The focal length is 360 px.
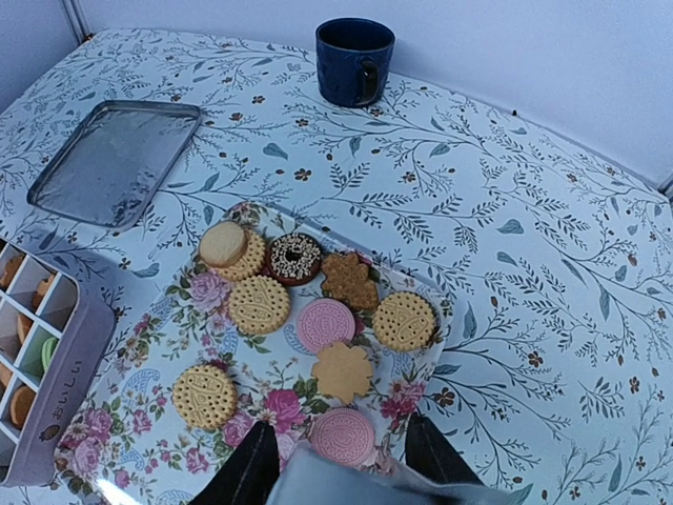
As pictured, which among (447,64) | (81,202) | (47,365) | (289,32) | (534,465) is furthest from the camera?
(289,32)

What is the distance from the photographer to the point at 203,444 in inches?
8.65

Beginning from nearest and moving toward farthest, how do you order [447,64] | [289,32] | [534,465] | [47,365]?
[47,365], [534,465], [447,64], [289,32]

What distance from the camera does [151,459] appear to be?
20.9 centimetres

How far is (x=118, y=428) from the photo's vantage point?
21.8cm

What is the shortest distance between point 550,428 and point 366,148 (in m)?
0.325

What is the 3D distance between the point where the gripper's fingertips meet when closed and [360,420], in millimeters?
154

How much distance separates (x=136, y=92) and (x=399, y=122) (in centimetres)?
37.1

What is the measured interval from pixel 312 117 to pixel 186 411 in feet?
1.085

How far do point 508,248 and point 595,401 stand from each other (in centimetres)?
17.0

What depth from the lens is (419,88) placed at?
44.0 cm

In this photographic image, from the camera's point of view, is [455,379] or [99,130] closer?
[455,379]

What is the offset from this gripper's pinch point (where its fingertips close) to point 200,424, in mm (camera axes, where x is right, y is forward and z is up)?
(-97, 123, -69)

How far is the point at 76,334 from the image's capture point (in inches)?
8.36

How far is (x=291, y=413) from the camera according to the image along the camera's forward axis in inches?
9.32

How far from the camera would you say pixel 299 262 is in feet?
0.917

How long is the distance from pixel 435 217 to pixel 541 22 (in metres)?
0.297

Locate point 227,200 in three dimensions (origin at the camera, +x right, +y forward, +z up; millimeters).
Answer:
(-106, 332, 48)

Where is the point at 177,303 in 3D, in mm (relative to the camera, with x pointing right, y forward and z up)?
(-133, 274, -44)

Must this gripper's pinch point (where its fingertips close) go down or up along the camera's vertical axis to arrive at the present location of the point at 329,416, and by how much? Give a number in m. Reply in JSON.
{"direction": "down", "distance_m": 0.064}

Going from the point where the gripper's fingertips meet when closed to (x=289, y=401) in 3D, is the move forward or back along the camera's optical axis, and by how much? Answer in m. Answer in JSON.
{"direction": "forward", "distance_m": 0.148}

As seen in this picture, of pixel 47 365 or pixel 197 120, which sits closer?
pixel 47 365

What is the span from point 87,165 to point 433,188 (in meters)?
0.397

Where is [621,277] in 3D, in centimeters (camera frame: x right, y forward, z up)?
(31.4, 30.9, -3.0)

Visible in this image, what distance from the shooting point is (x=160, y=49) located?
0.488 meters

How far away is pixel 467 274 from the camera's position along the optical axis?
0.996 ft
